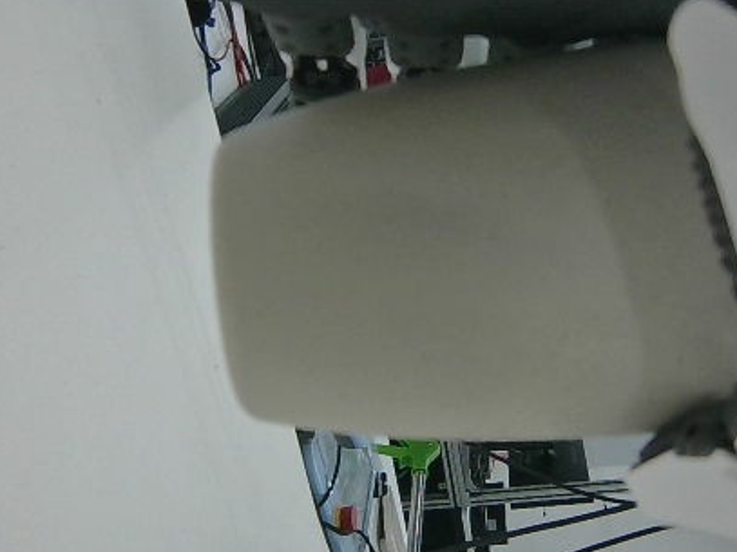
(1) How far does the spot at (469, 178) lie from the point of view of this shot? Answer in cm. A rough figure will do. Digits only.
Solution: 12
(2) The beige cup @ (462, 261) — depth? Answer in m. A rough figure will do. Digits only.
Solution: 0.11
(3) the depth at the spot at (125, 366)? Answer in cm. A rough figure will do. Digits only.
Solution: 43
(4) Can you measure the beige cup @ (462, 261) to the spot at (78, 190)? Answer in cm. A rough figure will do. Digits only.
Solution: 32
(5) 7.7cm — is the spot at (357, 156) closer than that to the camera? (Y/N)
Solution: N
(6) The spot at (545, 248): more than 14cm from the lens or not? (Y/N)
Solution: N
